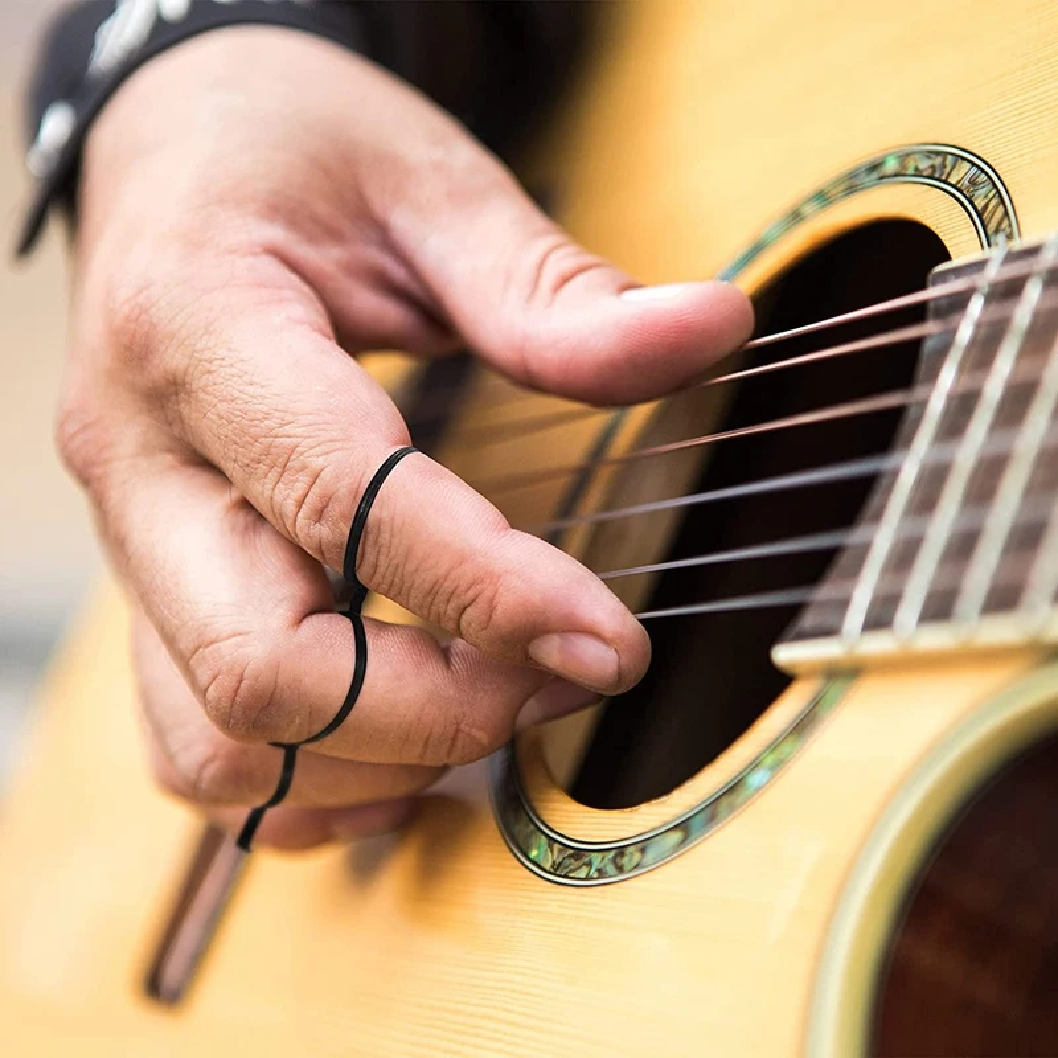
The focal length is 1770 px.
[request] Depth reading at the fret located at (917, 459), in centimetres?
[reply] 21.7 centimetres
[request] Report the depth value at the spot at pixel (839, 35). Use centimetres.
[reply] 27.9 centimetres
[request] Checking: how far is the spot at pixel (987, 486) from my camera right now, in centimetres?
[reply] 20.6 centimetres
[request] The spot at pixel (583, 833) vs the sound hole located at (737, 646): is the first one nearer the camera? Reply YES or NO.
[reply] YES
[request] Give me the range from the camera to the spot at pixel (398, 751). Use centimetres.
[reply] 25.2 centimetres
[request] From the sound hole located at (737, 646), how far is the fret located at (917, 459), in centimetres?
[reply] 8.1 centimetres
